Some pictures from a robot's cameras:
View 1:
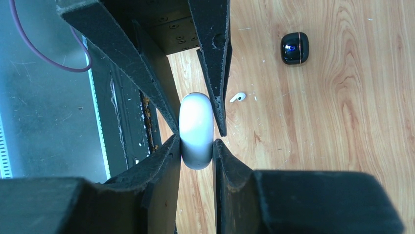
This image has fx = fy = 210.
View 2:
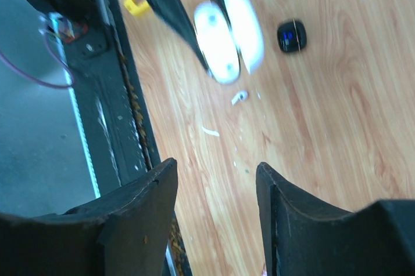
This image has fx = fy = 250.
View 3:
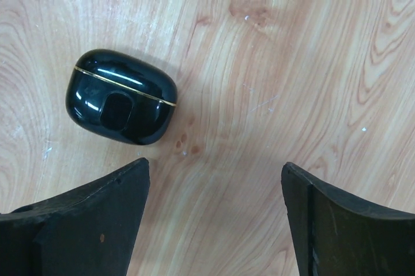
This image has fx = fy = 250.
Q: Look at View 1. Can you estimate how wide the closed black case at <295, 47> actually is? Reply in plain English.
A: To fit around the closed black case at <295, 47>, the fingers should spread 4.4 centimetres.
